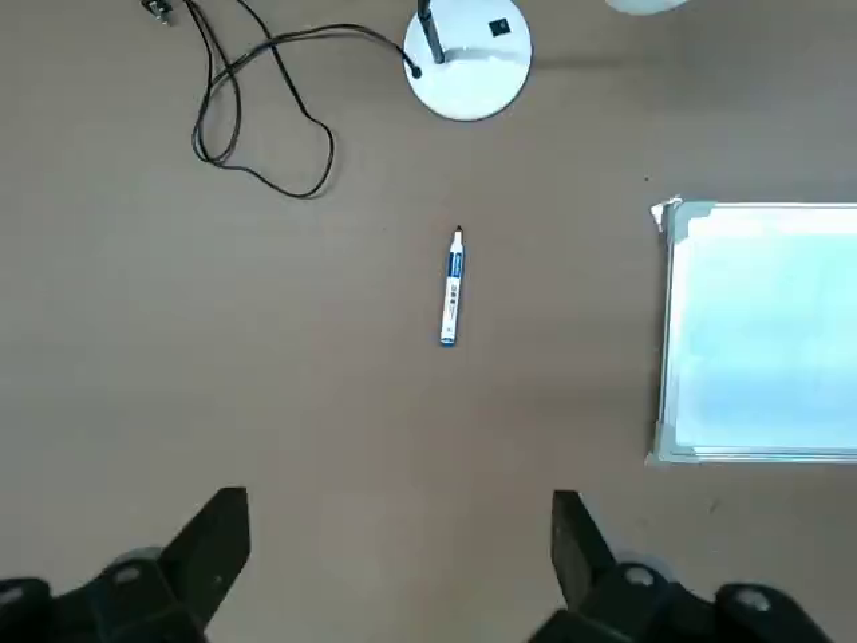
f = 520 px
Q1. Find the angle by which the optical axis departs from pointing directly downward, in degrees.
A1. 6

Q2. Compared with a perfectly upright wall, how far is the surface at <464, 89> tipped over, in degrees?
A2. 84

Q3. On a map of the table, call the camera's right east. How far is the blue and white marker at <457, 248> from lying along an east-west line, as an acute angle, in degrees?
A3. 85

